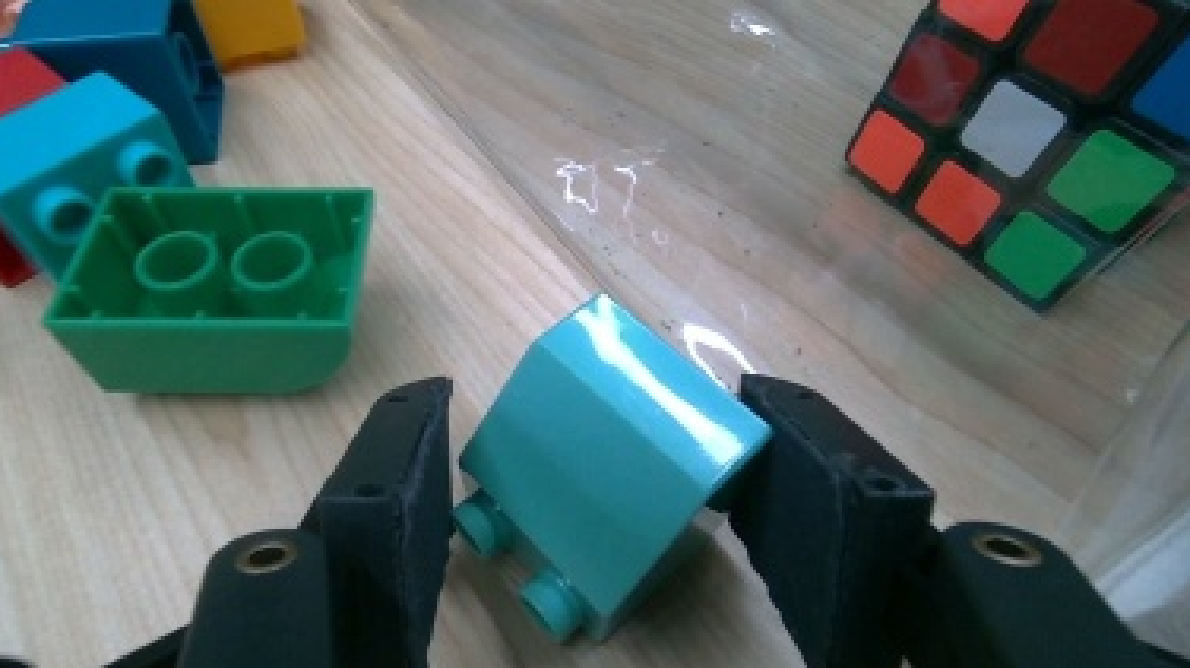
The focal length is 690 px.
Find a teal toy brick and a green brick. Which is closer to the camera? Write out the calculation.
Teal toy brick: at (602, 460), depth: about 8.1 cm
Green brick: at (207, 286), depth: about 11.5 cm
Compare the depths: 8.1 < 11.5
Answer: teal toy brick
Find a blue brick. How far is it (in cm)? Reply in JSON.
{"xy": [128, 49], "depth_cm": 13.8}
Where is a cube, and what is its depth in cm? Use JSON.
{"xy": [1071, 128], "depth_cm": 12.2}
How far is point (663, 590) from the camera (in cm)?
10.9
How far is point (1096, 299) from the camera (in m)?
0.145
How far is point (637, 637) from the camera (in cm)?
10.5
